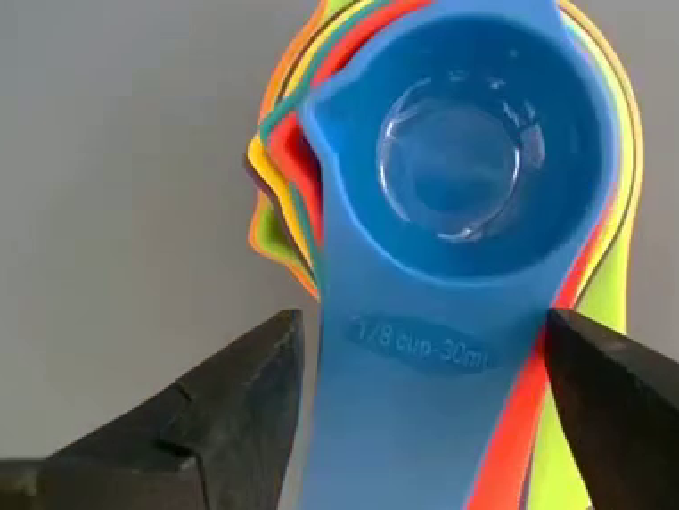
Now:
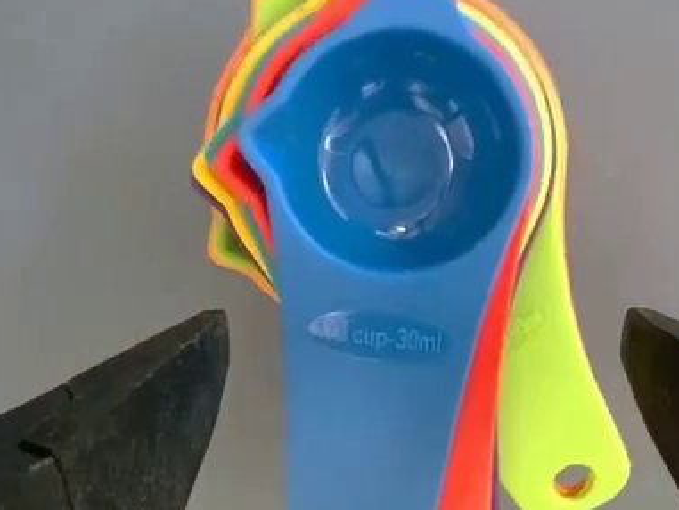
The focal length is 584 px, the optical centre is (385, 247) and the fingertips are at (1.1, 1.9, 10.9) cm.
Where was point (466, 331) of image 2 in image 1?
[516, 350]
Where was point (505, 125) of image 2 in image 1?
[585, 136]
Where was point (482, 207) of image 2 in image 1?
[548, 221]
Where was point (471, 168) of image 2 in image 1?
[539, 179]
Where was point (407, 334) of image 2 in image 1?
[453, 346]
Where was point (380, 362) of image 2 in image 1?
[422, 374]
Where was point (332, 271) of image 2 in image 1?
[383, 271]
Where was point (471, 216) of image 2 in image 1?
[535, 230]
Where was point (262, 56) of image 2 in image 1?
[336, 30]
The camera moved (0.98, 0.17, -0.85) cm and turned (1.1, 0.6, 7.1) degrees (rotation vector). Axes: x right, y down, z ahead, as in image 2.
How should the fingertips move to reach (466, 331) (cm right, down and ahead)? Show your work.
Match in image 1: (516, 350)
Lens distortion: small
With the camera's turn undone = (516, 350) rotated by (-1.1, -0.6, -7.1) degrees = (522, 345)
Disparity in x = 522 − 466 = 56 px
Pixels from centre = 522 − 385 = 137 px
Depth = (focal length × move right − pixels from centre × move ahead) ÷ disparity = (584 × 0.98 − 137 × (-0.85)) ÷ 56 = (572.32 − (-116.45)) ÷ 56 = 688.77 ÷ 56 = 12.3 cm
Right of the camera = (x − centre x) × depth ÷ focal length = (466 − 385) × 12.3 ÷ 584 = 1.7 cm
Down from the camera = (y − centre y) × depth ÷ focal length = (331 − 247) × 12.3 ÷ 584 = 1.8 cm
Offset = (right, down, depth) − fingertips = (1.7, 1.8, 12.3) − (1.1, 1.9, 10.9) = (0.6, -0.1, 1.4) cm
Would the fingertips close on that exact spot? maybe
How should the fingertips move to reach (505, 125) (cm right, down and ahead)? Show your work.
Match in image 1: (585, 136)
Lens distortion: small
With the camera's turn undone = (585, 136) rotated by (-1.1, -0.6, -7.1) degrees = (563, 125)
Disparity in x = 563 − 505 = 58 px
Pixels from centre = 563 − 385 = 178 px
Depth = (focal length × move right − pixels from centre × move ahead) ÷ disparity = (584 × 0.98 − 178 × (-0.85)) ÷ 58 = (572.32 − (-151.3)) ÷ 58 = 723.62 ÷ 58 = 12.5 cm
Right of the camera = (x − centre x) × depth ÷ focal length = (505 − 385) × 12.5 ÷ 584 = 2.6 cm
Down from the camera = (y − centre y) × depth ÷ focal length = (125 − 247) × 12.5 ÷ 584 = -2.6 cm
Offset = (right, down, depth) − fingertips = (2.6, -2.6, 12.5) − (1.1, 1.9, 10.9) = (1.5, -4.5, 1.6) cm
Would the fingertips close on that exact spot? no
